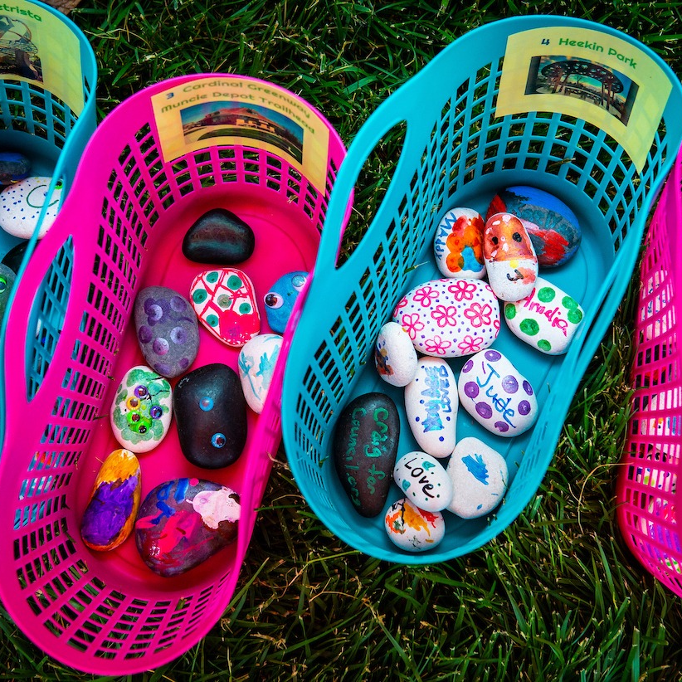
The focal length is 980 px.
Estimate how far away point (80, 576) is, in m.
0.631
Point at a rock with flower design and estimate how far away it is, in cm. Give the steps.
Location: (449, 317)
Edges: (393, 317), (500, 318)
Apparent size = √((500 − 393)² + (318 − 317)²) = 107 px
Actual size ≈ 7.0 cm
Distance from the camera = focal length × actual size / apparent size = 980 × 7.0 / 107 = 64.1 cm
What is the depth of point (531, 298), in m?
0.664
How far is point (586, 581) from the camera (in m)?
0.660
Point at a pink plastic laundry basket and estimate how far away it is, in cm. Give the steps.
Location: (99, 348)
Edges: (60, 657), (219, 75)
Apparent size = √((219 − 60)² + (657 − 75)²) = 603 px
Actual size ≈ 38.4 cm
Distance from the camera = focal length × actual size / apparent size = 980 × 38.4 / 603 = 62.4 cm
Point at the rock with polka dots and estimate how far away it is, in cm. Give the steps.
Location: (497, 394)
Edges: (469, 358), (525, 430)
Apparent size = √((525 − 469)² + (430 − 358)²) = 91 px
Actual size ≈ 5.9 cm
Distance from the camera = focal length × actual size / apparent size = 980 × 5.9 / 91 = 63.5 cm
